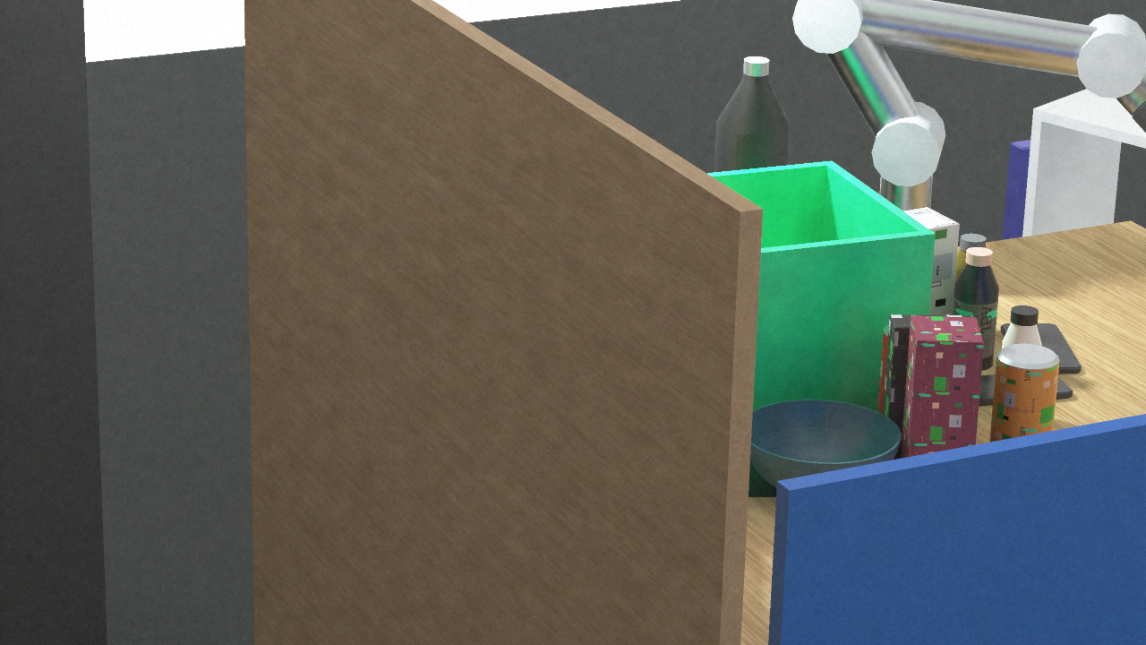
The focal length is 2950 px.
[request] Which lies at a shorter distance from the camera: the box seen at (942,384) or point (21,576)?
[reply] box seen at (942,384)
[request] How far is the bowl seen at (818,438) located from the bottle seen at (979,297), in m? Round it. Leave out the unit.
[reply] 0.3
[request] Depth reading at the can seen at (1024,391), in m? Round it. Leave out the unit.
[reply] 3.1
[request] What's the depth of point (1001,507) in this frame, in m? Round it. Leave out the unit.
[reply] 2.5
[request] Along the viewing direction, how far away is the bowl seen at (818,438), in m? Round it. Leave out the unit.
[reply] 3.2
[request] What's the 3D distance point (21,576) to the can seen at (1024,391), in m? Round it. Leave out the unit.
[reply] 1.7
